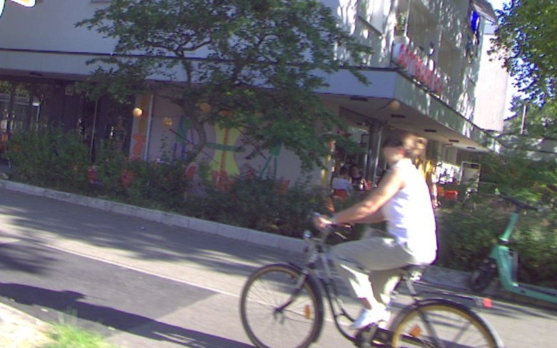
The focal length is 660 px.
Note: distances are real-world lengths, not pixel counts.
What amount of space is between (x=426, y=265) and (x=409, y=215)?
1.03ft

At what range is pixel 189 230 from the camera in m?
9.94

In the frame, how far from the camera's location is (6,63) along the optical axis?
16984 mm

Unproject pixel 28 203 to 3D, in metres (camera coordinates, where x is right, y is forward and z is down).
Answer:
(-4.08, 10.22, 0.48)

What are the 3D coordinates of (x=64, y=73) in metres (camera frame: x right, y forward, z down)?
(-5.53, 16.25, -2.50)

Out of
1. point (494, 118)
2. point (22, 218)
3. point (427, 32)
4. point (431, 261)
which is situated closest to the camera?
point (431, 261)

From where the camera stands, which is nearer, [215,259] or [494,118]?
[215,259]

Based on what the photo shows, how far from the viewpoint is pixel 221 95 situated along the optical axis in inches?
434

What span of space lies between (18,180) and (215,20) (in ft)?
15.9

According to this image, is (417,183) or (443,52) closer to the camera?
(417,183)

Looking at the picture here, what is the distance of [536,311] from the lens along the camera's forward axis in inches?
319

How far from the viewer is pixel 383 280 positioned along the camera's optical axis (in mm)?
4446

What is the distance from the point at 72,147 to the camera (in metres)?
11.1

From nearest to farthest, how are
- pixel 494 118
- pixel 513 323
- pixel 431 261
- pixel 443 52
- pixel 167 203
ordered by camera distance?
pixel 431 261
pixel 513 323
pixel 167 203
pixel 443 52
pixel 494 118

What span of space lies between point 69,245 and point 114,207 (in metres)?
3.15

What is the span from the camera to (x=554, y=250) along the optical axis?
8530 millimetres

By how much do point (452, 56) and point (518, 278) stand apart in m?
23.0

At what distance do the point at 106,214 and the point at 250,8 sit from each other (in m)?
3.87

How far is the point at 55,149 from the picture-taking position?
12559 mm

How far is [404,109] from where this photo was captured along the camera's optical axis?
51.2 feet

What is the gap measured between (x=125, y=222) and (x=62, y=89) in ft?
33.6

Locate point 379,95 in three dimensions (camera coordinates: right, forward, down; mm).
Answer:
(1887, 13316, -1486)

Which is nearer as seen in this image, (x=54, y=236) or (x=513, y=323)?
(x=513, y=323)
